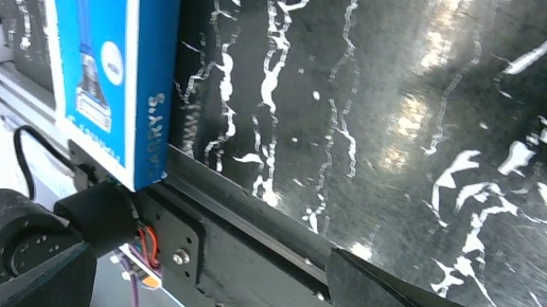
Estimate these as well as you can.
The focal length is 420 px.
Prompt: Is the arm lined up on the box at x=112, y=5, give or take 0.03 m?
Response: No.

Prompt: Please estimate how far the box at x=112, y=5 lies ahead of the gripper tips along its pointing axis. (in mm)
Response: Around 174 mm to go.

